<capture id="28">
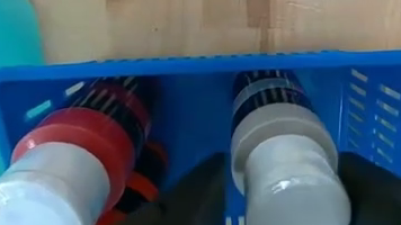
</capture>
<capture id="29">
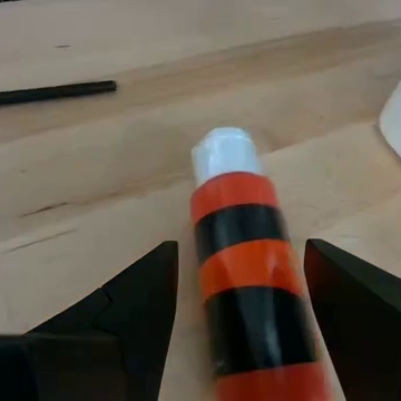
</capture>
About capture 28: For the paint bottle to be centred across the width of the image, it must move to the left.
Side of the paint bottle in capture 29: right.
